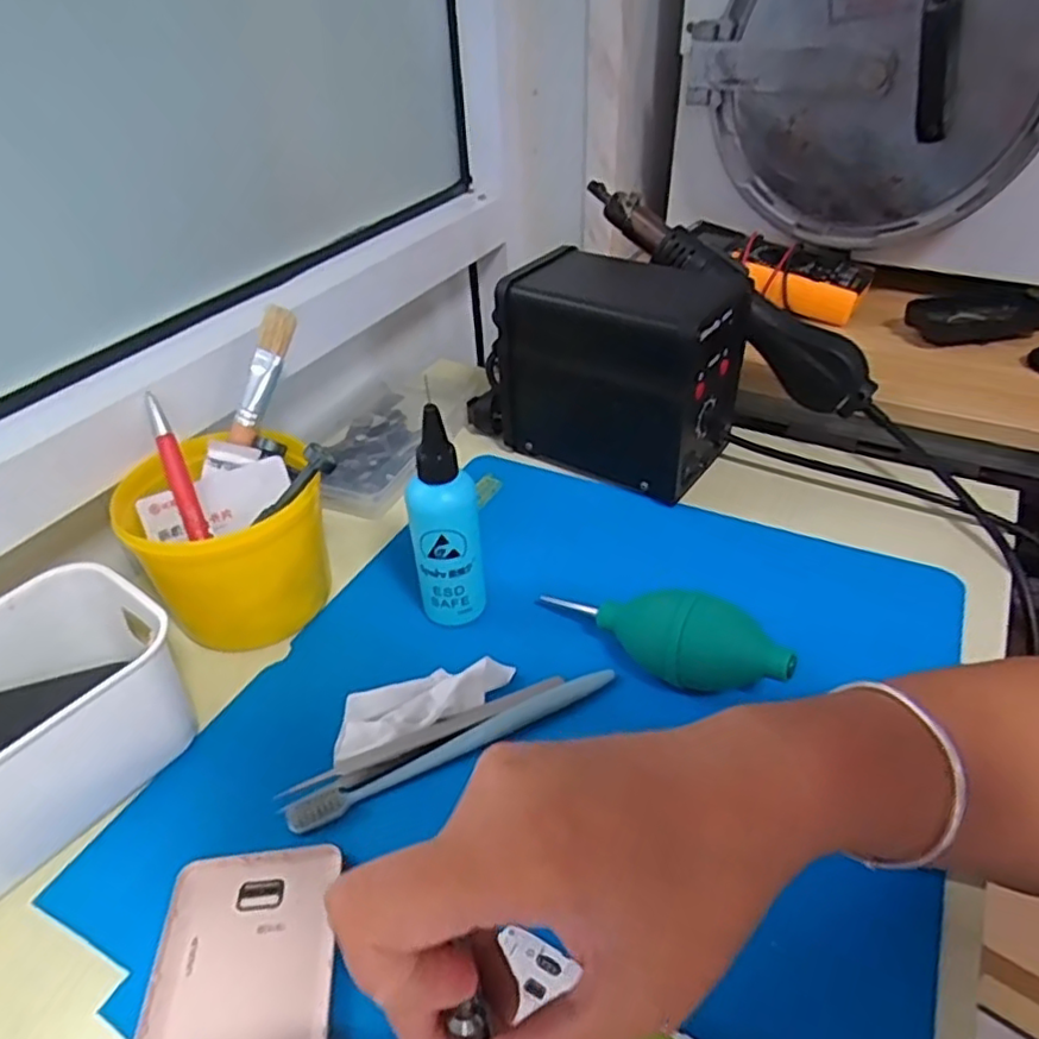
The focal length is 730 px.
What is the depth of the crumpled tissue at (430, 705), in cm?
38.9
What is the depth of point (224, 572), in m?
0.390
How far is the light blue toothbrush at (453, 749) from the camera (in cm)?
36.9
